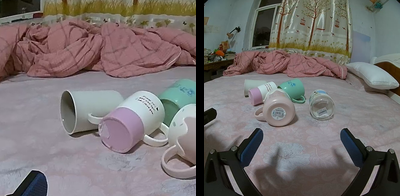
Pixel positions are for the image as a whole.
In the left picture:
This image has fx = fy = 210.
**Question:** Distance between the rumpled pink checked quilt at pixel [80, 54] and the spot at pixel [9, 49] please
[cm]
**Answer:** Around 38 cm.

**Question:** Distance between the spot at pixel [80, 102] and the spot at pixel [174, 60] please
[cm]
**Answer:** Around 84 cm.

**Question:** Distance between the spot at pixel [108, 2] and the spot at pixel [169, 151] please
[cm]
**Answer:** Around 120 cm.

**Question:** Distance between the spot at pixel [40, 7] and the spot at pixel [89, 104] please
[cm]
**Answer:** Around 136 cm.

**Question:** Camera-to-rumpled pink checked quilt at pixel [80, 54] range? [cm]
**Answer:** 98 cm.

